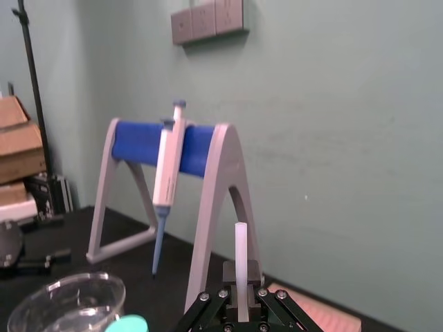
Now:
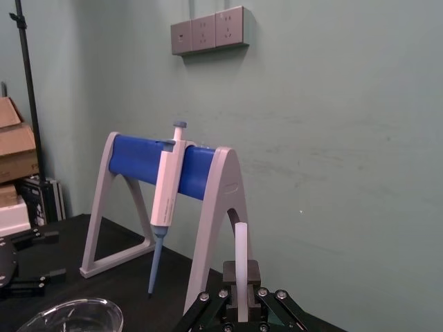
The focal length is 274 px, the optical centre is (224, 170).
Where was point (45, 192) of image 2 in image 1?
[52, 187]
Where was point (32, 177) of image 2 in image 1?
[40, 174]
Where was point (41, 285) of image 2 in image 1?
[46, 264]
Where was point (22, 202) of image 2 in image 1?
[31, 199]
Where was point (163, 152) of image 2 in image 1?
[163, 131]
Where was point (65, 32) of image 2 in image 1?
[67, 29]
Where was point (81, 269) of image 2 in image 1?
[87, 255]
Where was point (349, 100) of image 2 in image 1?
[352, 81]
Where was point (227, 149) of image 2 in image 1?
[226, 124]
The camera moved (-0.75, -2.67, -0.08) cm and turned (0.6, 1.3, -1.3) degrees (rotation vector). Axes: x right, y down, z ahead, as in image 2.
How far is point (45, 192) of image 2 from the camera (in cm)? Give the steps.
Match in image 1: (52, 187)
Lens distortion: small
With the camera's turn undone = (52, 187) rotated by (-0.6, -1.3, 1.3) degrees = (43, 186)
Parallax in y = 186 − 192 = -6 px, too small to triangulate
Depth ≈ 105.1 cm
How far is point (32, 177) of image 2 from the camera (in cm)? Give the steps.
Match in image 1: (40, 174)
Lens distortion: small
With the camera's turn undone = (40, 174) rotated by (-0.6, -1.3, 1.3) degrees = (31, 173)
Parallax in y = 173 − 177 = -4 px, too small to triangulate
Depth ≈ 161.2 cm
